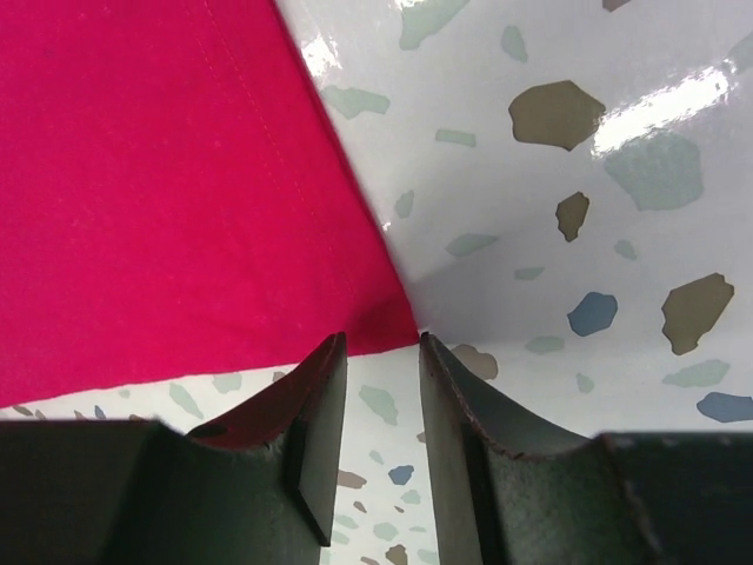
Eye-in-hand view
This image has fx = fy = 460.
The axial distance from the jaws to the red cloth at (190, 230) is 3.4 cm.
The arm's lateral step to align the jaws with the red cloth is 6.5 cm to the left.
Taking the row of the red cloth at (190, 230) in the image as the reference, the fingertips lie below it.
